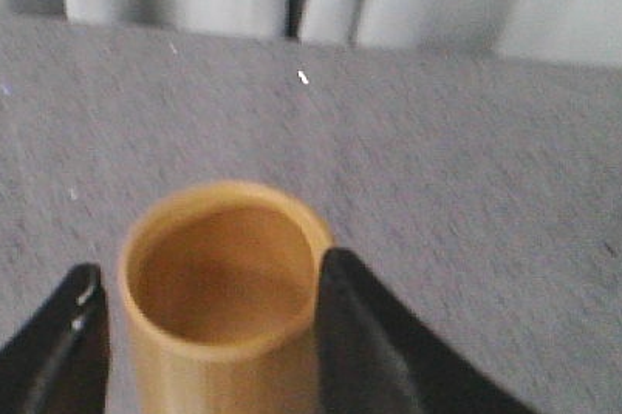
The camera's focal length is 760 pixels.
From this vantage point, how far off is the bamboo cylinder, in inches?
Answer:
12.5 inches
